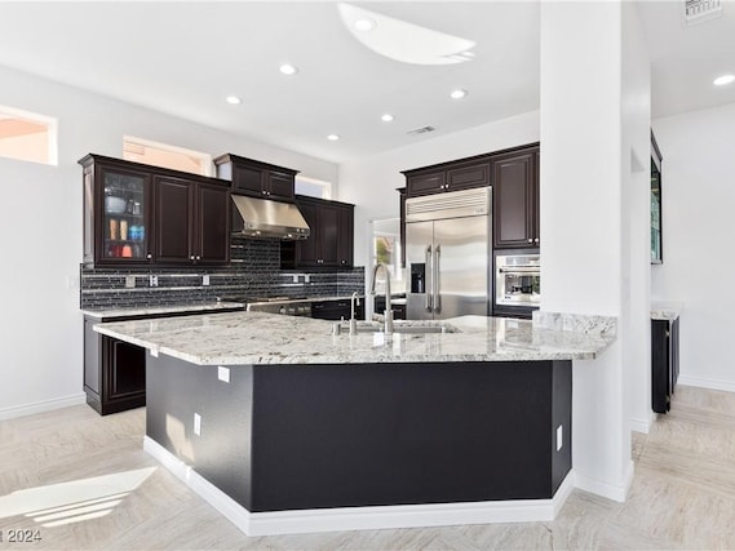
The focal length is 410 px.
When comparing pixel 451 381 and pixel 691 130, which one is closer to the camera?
pixel 451 381

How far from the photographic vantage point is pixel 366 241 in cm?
640

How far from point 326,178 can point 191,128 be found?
2177 millimetres

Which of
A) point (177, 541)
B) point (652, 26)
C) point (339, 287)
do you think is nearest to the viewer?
point (177, 541)

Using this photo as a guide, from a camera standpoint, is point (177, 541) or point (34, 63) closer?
point (177, 541)

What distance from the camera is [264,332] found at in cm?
234

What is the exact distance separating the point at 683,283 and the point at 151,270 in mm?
5736

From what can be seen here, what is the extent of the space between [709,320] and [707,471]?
8.09 feet

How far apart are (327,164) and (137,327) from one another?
4.52 meters

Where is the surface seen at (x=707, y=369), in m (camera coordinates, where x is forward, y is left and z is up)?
(4.30, -3.64, -1.01)

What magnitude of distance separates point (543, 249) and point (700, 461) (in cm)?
177

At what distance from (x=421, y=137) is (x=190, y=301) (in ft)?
11.6

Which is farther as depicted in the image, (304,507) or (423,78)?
(423,78)

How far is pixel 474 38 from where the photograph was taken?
3120mm

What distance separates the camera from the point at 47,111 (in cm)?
386

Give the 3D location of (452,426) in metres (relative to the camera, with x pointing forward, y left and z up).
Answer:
(1.99, -0.42, -0.73)

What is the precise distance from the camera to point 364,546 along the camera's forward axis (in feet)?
6.06

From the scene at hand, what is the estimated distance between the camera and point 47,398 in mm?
3883

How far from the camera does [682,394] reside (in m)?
4.08

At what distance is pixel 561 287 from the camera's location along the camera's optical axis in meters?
2.43

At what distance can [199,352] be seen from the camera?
68.9 inches

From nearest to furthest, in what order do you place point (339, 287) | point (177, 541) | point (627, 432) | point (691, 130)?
point (177, 541) < point (627, 432) < point (691, 130) < point (339, 287)

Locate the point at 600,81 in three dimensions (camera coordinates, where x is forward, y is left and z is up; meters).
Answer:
(2.27, -1.31, 1.09)
